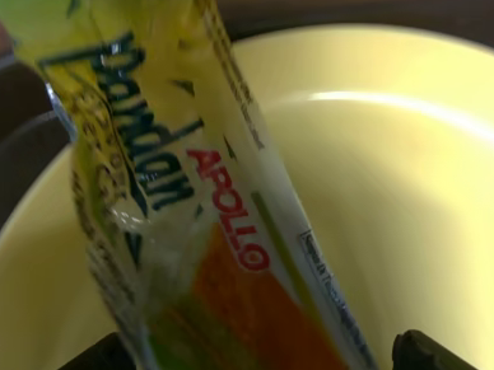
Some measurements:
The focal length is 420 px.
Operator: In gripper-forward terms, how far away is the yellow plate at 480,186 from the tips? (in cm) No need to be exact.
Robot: About 4 centimetres along the axis.
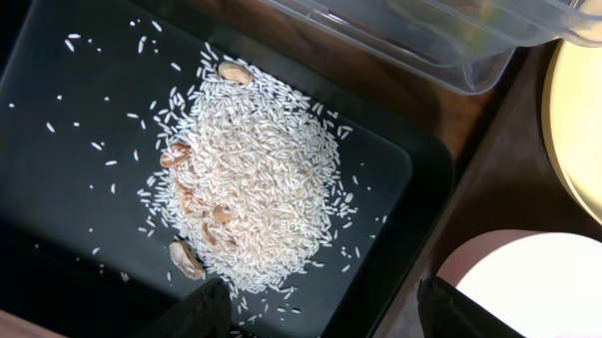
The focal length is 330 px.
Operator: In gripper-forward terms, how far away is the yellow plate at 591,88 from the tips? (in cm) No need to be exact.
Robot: About 14 centimetres along the axis.
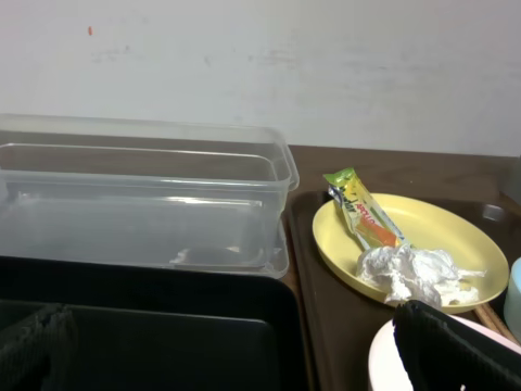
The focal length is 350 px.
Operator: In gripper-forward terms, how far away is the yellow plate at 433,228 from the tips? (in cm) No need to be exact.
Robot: About 27 centimetres along the axis.
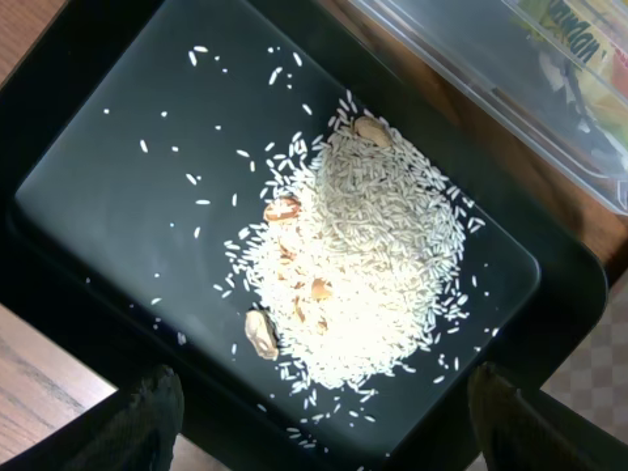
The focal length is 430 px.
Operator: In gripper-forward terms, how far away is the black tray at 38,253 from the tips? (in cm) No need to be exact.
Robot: About 12 centimetres along the axis.
